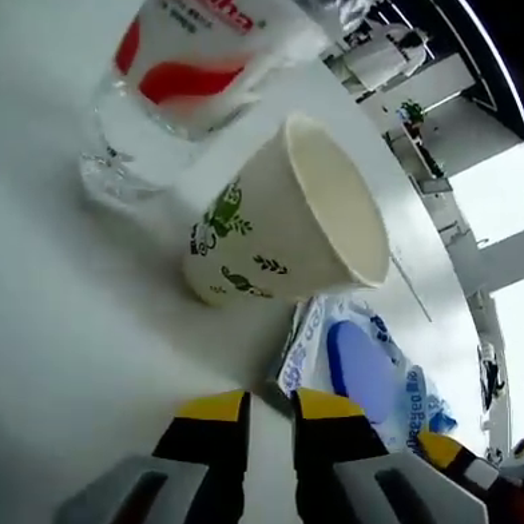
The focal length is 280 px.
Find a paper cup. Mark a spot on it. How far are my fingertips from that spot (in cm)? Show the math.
Where the fingertips would meet: at (266, 375), depth ≈ 12.4 cm
Paper cup: at (294, 229), depth ≈ 8.3 cm
Ahead = object depth - fingertip depth = 8.3 - 12.4 = -4.1 cm
Right of the fingertips ≈ 0.9 cm
Down from the fingertips ≈ -6.2 cm
Distance = √(ahead² + right² + down²) = √((-4.1)² + 0.9² + (-6.2)²) = 7.5 cm
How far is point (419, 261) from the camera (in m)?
0.507
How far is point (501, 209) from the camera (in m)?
2.594
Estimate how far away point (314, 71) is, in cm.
52.5
